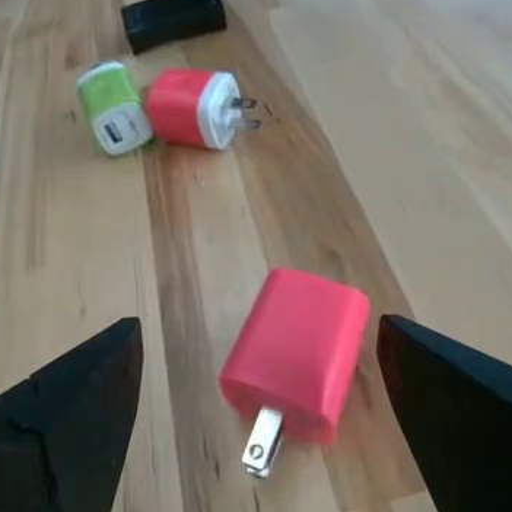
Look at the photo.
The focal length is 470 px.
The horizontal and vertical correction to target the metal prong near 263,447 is 0.00 metres to the left and 0.04 metres down.
